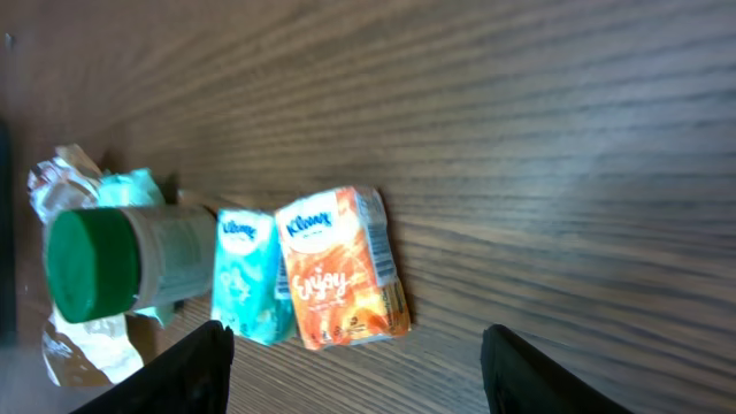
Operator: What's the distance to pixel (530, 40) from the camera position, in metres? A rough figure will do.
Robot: It's roughly 0.16 metres from the lens.
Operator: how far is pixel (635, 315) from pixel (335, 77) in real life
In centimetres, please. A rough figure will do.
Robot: It's about 18 centimetres.
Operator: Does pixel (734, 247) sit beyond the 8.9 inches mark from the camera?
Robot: No
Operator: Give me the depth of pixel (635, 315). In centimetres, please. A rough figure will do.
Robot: 14 centimetres from the camera.
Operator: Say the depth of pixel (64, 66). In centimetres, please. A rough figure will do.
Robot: 41 centimetres, roughly.
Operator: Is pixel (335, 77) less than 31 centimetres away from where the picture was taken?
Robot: Yes
